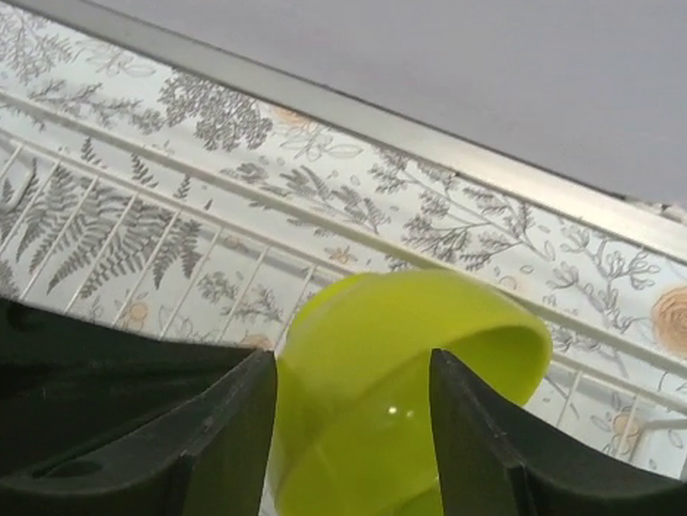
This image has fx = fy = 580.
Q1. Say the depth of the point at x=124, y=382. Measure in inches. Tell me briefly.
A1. In this image, the depth of the point at x=124, y=382 is roughly 6.3 in.

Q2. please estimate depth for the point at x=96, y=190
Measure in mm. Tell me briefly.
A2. Measured from the camera, the point at x=96, y=190 is 360 mm away.

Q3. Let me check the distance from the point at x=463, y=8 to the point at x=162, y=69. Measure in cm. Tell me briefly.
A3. The distance of the point at x=463, y=8 from the point at x=162, y=69 is about 20.4 cm.

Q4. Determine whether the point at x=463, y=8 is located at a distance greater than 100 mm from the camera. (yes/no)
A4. yes

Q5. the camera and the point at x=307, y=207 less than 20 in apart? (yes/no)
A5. yes

